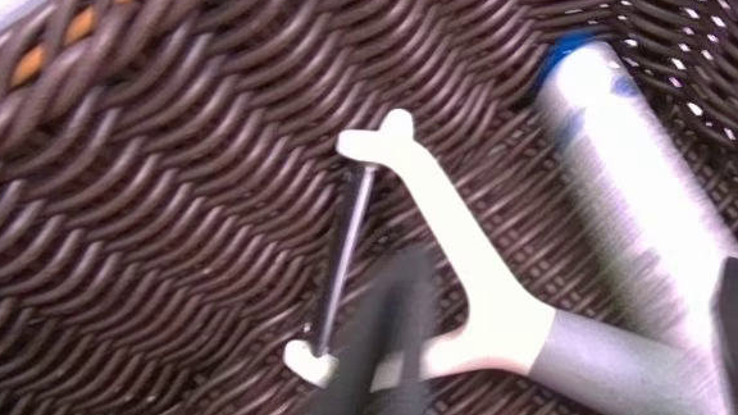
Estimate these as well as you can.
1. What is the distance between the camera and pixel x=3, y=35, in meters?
0.155
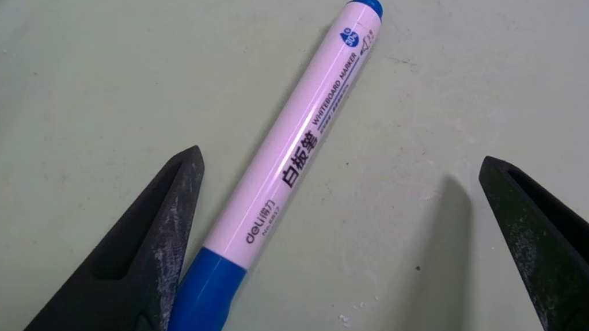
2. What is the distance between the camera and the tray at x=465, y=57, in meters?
0.130
